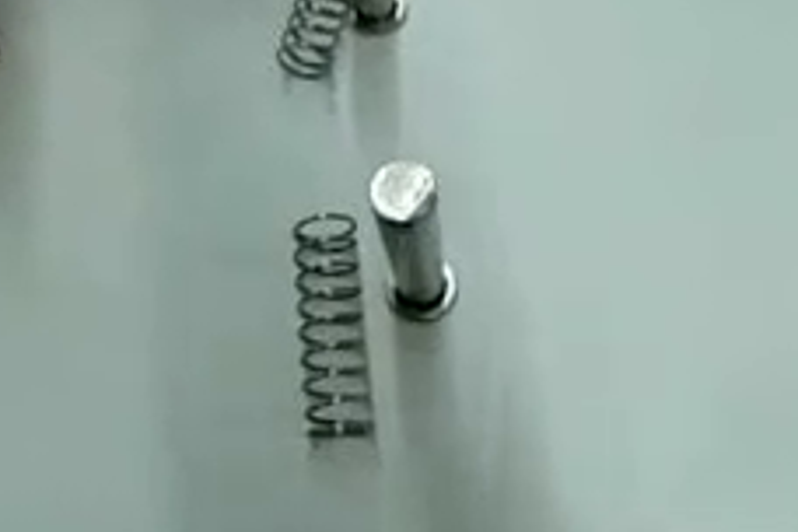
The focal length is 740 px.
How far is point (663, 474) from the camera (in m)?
0.17
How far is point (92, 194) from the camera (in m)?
0.18
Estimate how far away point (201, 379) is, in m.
0.17
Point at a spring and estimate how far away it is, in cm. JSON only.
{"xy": [330, 285], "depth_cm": 17.6}
